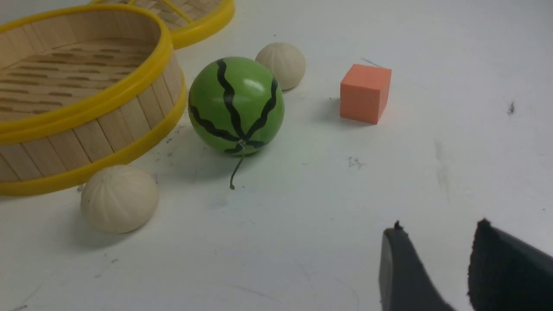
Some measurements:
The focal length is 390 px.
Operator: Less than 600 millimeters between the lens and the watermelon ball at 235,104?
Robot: yes
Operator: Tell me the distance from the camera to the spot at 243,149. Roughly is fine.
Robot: 294 millimeters
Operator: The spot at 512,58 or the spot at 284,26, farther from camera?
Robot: the spot at 284,26
